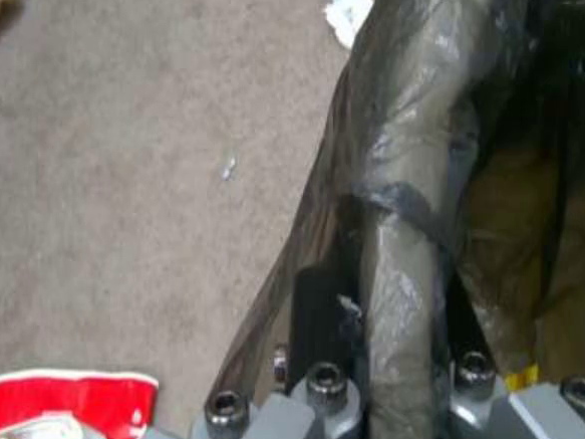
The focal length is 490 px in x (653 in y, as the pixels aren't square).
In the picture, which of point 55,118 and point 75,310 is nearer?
point 75,310

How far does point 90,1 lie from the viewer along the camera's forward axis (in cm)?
73.1

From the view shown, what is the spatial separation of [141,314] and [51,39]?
35.2cm

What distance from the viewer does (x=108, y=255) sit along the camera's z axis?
1.865 feet

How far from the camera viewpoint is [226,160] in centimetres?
60.9

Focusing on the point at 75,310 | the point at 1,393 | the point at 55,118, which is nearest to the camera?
the point at 1,393

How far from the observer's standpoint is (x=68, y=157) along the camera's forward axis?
608mm

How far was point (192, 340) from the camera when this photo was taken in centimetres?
52.3

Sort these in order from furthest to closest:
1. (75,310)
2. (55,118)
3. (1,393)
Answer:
(55,118) → (75,310) → (1,393)

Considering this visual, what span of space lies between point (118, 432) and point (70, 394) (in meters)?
0.056

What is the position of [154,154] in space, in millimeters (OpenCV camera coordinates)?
(-170, -59, 612)

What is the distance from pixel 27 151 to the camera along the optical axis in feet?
2.005

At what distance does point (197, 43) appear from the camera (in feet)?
2.287

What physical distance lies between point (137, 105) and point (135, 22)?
123 mm

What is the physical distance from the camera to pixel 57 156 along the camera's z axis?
60.9 cm

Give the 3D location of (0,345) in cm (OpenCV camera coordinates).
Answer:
(-30.6, 9.9, 51.3)

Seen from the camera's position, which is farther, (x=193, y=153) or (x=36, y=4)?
(x=36, y=4)

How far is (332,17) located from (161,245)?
0.338m

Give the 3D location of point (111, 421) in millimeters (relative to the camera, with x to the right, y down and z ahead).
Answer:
(-167, 140, 449)

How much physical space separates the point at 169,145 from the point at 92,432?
0.289 meters

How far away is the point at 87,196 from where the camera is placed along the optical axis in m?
0.589

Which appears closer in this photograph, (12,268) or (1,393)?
(1,393)

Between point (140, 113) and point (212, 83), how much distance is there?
0.097m
